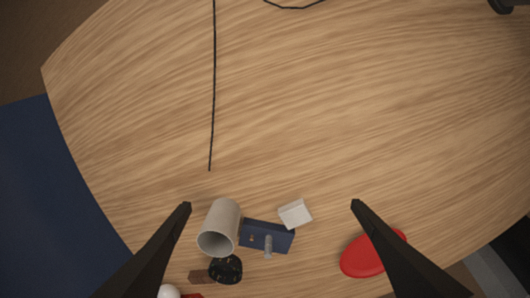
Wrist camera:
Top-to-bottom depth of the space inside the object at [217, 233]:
0.078m
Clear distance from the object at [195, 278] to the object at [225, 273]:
0.006m
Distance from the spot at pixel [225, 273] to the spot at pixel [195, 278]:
0.064m
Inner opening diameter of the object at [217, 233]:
0.050m
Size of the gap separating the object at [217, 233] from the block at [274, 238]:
0.006m
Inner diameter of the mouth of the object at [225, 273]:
0.063m
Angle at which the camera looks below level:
69°
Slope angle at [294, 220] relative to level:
0°
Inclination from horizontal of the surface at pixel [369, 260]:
0°
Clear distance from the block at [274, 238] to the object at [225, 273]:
0.042m
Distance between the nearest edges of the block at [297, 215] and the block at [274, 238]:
0.005m
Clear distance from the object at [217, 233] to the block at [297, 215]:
0.058m
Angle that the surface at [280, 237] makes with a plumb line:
89°
